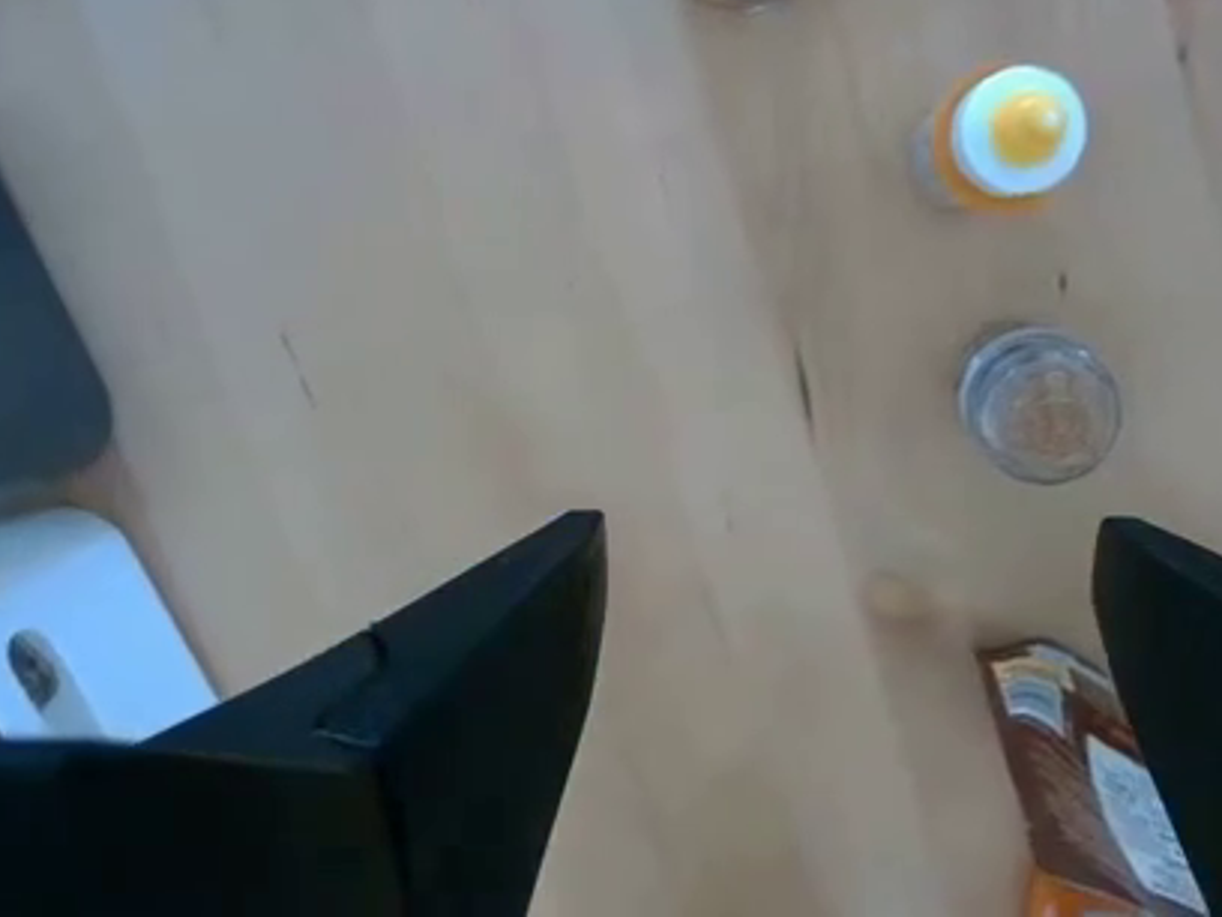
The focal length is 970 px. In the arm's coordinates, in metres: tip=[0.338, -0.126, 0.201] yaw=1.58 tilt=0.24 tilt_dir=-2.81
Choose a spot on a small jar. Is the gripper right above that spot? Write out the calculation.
Small jar: pixel (1037, 394)
Going straight down, the gripper lands at: (842, 367)
Gap right in the picture ≈ 0.051 m
Gap up in the picture ≈ 0.000 m
Picture right, in the arm's axes = (cos(yaw), sin(yaw)) = (cos(1.58), sin(1.58)) = (-0.009, 1.000)
Picture up, in the arm's axes = (-sin(yaw), cos(yaw)) = (-1.000, -0.009)
Move = gap right × picture right + gap up × picture up = 0.051 × (-0.009, 1.000) + 0.000 × (-1.000, -0.009) = (0.000, 0.051) m
Target = tip + move = (0.338, -0.126) + (0.000, 0.051) = (0.338, -0.075) m
Length of the move = √(0.000² + 0.051²) = 0.051 m
Lined up (within 0.02 m)? 0.051 ≥ 0.02, so no
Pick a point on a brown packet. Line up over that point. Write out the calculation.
Brown packet: pixel (1112, 861)
Going straight down, the gripper lands at: (842, 367)
Gap right in the picture ≈ 0.063 m
Gap up in the picture ≈ -0.106 m
Picture right, in the arm's axes = (cos(yaw), sin(yaw)) = (cos(1.58), sin(1.58)) = (-0.009, 1.000)
Picture up, in the arm's axes = (-sin(yaw), cos(yaw)) = (-1.000, -0.009)
Move = gap right × picture right + gap up × picture up = 0.063 × (-0.009, 1.000) + (-0.106) × (-1.000, -0.009) = (0.105, 0.064) m
Target = tip + move = (0.338, -0.126) + (0.105, 0.064) = (0.443, -0.062) m
Length of the move = √(0.105² + 0.064²) = 0.123 m
Lined up already (within 0.02 m)? 0.123 ≥ 0.02, so no
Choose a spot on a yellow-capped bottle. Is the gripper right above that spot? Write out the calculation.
Yellow-capped bottle: pixel (1004, 136)
Going straight down, the gripper lands at: (842, 367)
Gap right in the picture ≈ 0.034 m
Gap up in the picture ≈ 0.060 m
Picture right, in the arm's axes = (cos(yaw), sin(yaw)) = (cos(1.58), sin(1.58)) = (-0.009, 1.000)
Picture up, in the arm's axes = (-sin(yaw), cos(yaw)) = (-1.000, -0.009)
Move = gap right × picture right + gap up × picture up = 0.034 × (-0.009, 1.000) + 0.060 × (-1.000, -0.009) = (-0.060, 0.033) m
Target = tip + move = (0.338, -0.126) + (-0.060, 0.033) = (0.278, -0.093) m
Length of the move = √((-0.060)² + 0.033²) = 0.068 m
Lined up (within 0.02 m)? 0.068 ≥ 0.02, so no
